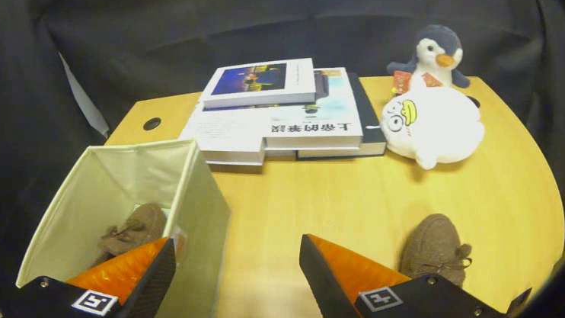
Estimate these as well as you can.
> Is it more than 20 cm from the camera to the spot at pixel <123, 14>?
yes
> Is it more than 20 cm from the camera to the wooden table located at <345, 204>?
yes
> Is it more than 68 cm from the camera to the white plush toy located at <429, 123>?
no
